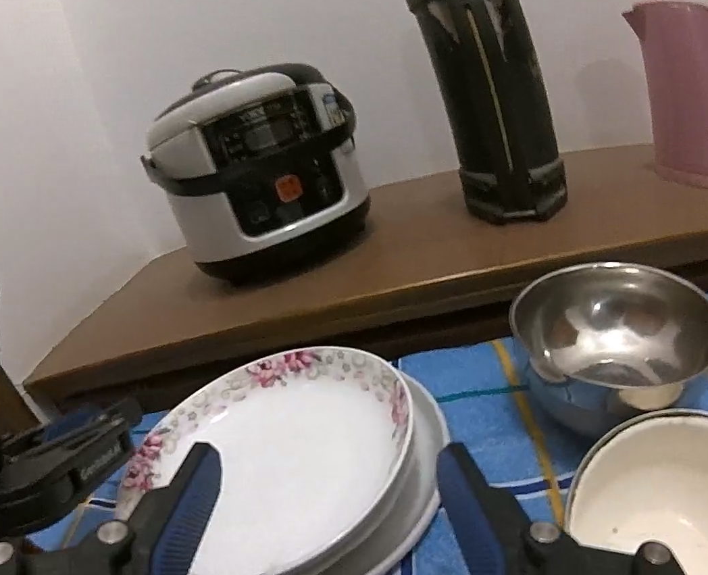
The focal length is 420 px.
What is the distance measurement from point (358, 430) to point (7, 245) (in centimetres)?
50.8

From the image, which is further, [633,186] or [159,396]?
[633,186]

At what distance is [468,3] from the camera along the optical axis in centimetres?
27.4

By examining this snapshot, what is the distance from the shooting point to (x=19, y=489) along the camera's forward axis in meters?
0.095

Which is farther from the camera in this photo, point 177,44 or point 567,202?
point 177,44

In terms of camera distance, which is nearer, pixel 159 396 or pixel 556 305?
pixel 556 305

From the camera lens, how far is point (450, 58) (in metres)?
0.331

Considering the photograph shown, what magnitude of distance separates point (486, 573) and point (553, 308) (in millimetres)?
194

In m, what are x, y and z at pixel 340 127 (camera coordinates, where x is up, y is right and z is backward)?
(0.154, -0.011, -0.376)

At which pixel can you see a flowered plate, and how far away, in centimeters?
(296, 451), 23.5 centimeters

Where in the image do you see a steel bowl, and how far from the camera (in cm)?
(614, 328), 21.5 cm

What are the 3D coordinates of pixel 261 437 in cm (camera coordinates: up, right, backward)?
(-9.6, -6.0, -24.9)

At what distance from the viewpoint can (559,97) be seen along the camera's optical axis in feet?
1.920

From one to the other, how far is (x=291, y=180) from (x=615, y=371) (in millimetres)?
297

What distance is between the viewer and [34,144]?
464 millimetres

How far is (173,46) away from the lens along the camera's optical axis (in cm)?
58.1

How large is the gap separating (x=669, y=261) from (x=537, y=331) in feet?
0.590

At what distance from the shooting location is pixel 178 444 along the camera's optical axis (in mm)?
241

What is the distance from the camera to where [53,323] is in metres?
0.460

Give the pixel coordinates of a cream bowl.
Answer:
(675, 498)
